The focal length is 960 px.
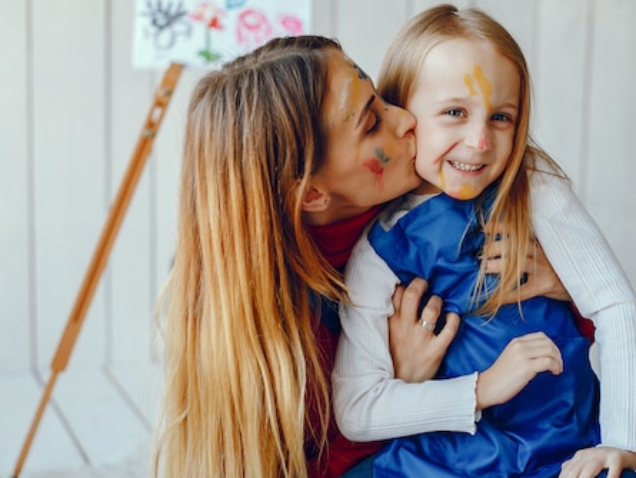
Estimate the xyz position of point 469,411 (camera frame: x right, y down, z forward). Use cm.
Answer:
(20, 23, 124)

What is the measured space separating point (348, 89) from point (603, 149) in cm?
198

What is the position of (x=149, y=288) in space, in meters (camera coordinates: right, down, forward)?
(-0.50, 0.15, 2.83)

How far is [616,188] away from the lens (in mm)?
3135

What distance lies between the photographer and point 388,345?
1.35 meters

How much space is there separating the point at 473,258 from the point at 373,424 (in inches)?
10.7

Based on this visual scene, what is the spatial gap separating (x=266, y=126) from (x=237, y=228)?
142 mm

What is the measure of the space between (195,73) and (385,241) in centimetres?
155

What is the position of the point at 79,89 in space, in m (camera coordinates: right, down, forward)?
(-0.66, -0.41, 2.69)

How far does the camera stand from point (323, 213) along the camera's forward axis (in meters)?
1.41

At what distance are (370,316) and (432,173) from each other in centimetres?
22

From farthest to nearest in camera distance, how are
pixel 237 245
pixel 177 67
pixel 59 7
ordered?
pixel 59 7
pixel 177 67
pixel 237 245

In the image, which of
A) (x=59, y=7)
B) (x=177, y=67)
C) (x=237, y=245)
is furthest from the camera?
(x=59, y=7)

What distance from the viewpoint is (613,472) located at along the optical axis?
3.81ft

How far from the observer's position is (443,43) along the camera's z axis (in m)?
1.34

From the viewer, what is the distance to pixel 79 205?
8.96 feet

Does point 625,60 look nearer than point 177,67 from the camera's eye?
No

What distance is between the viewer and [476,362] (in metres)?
1.33

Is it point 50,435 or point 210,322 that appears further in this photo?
point 50,435

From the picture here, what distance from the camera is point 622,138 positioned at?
3121 mm

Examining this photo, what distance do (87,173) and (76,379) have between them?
580mm

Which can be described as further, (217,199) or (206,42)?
(206,42)

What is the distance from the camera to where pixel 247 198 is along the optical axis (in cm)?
129
